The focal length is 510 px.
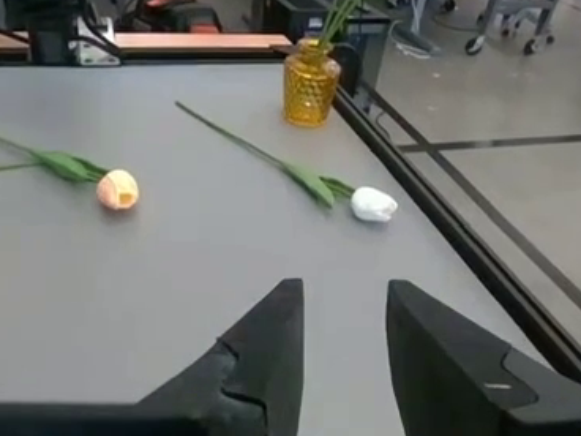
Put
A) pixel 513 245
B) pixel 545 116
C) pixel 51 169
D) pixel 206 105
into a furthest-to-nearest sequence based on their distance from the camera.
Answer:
pixel 545 116 → pixel 513 245 → pixel 206 105 → pixel 51 169

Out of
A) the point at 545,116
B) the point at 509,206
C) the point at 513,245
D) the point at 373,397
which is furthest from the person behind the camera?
the point at 545,116

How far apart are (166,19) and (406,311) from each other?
1877mm

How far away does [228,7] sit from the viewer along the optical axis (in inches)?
129.94

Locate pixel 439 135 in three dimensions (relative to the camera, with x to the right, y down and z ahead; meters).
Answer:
(0.762, -0.423, 2.558)

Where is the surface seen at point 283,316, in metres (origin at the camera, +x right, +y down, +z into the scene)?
(-0.001, 0.016, 0.084)

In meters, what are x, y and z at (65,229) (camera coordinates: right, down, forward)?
(-0.197, 0.010, 0.449)

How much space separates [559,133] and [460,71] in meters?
0.830

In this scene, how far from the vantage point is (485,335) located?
0.077 m

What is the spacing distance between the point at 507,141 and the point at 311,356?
2.550 metres

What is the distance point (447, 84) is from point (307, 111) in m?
2.727

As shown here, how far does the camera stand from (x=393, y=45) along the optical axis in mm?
3571

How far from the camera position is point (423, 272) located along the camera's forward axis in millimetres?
461

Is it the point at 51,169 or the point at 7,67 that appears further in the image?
the point at 7,67

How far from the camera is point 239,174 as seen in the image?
0.549 meters

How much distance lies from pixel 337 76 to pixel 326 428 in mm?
444

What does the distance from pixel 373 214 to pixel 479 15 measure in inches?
177.86

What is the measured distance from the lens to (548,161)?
2.481 metres

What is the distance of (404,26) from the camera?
3.655 m

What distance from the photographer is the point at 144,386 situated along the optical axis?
34.0 centimetres

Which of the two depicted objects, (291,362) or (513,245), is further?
(513,245)

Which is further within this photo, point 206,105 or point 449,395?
point 206,105

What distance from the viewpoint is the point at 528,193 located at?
2.227 m
